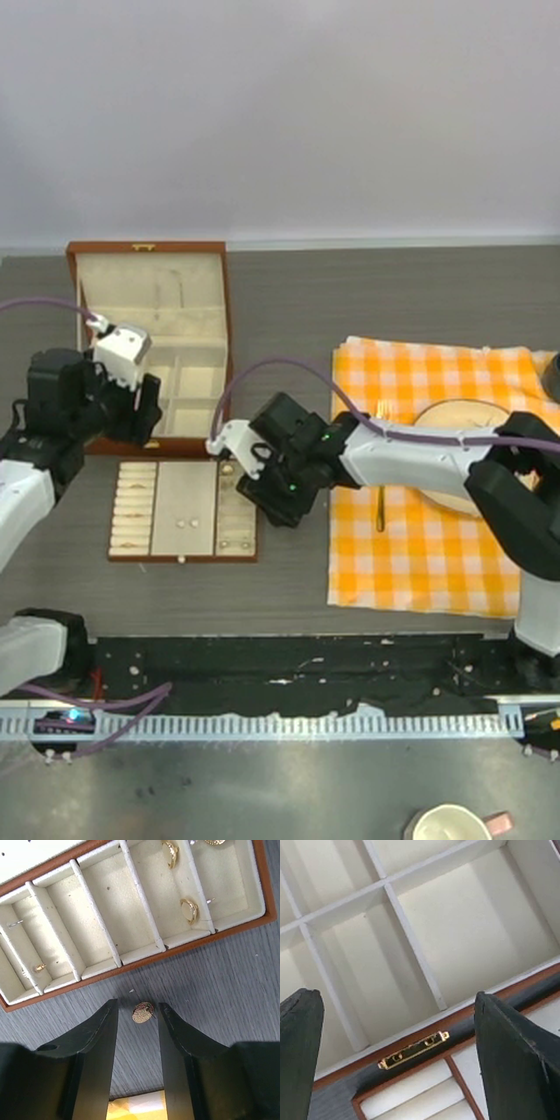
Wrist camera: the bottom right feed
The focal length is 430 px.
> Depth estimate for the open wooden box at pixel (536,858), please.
9.4 inches
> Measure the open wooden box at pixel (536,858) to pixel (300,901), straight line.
5.5 inches
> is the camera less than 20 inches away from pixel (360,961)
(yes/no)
yes
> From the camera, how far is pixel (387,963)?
10.6 inches
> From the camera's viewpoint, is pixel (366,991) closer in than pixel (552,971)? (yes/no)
no
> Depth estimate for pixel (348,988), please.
10.5 inches
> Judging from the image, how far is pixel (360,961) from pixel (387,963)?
0.7 inches
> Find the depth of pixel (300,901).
9.8 inches
